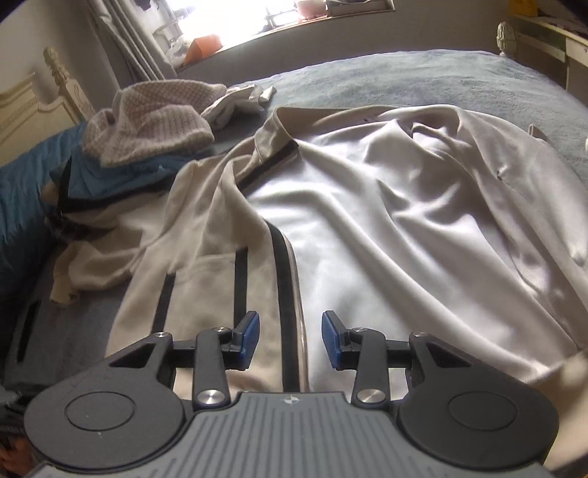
Q1. Out of the spot at (246, 269) and the spot at (384, 278), which one is the farther away?
A1. spot at (246, 269)

Q2. Give me the depth of the spot at (325, 45). Report lengths in centimetres.
A2. 121.5

Q3. Hey, which is nearer the camera, the spot at (266, 148) or the spot at (293, 189)?
A3. spot at (293, 189)

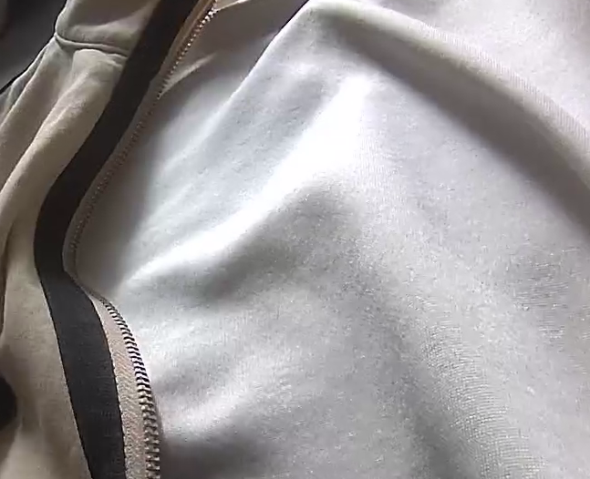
Q4. Out of the spot at (504, 473) and the spot at (370, 207), which one is the farther away?
A4. spot at (370, 207)

Q5. Give me the depth of the spot at (200, 337). Report lengths in centimetres.
A5. 17.1

Q6. Hey, which is nearer the camera, the spot at (62, 39) or the spot at (219, 144)?
A6. spot at (219, 144)

